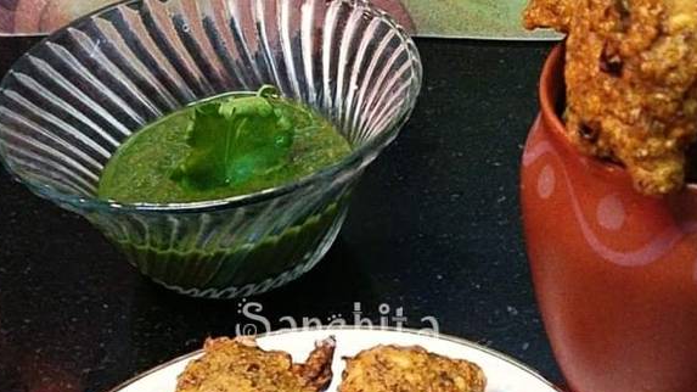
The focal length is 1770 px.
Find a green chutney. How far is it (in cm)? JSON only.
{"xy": [180, 144], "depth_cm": 48.7}
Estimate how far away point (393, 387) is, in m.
0.383
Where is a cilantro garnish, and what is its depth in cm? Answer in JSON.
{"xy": [235, 141], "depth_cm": 45.6}
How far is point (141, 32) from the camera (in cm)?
51.0
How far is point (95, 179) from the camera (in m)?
0.485
